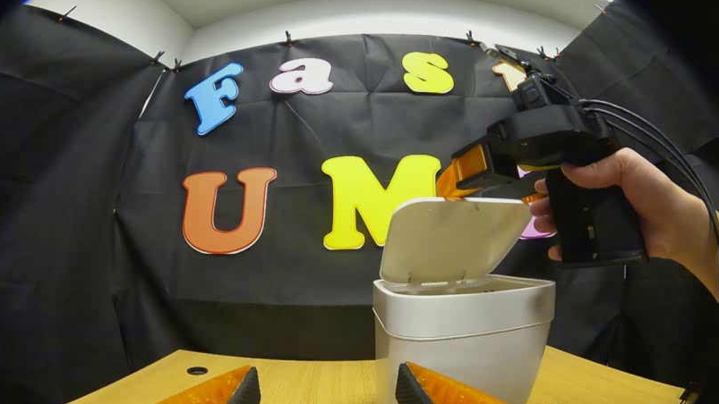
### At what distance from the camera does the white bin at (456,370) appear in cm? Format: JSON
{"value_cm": 20.3}

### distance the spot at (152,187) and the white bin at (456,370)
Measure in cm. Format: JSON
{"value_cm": 91.9}

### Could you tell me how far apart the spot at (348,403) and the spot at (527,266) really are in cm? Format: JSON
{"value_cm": 62.3}

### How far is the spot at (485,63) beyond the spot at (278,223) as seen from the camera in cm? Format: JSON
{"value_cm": 18.0}

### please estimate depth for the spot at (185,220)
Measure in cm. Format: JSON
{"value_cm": 71.5}

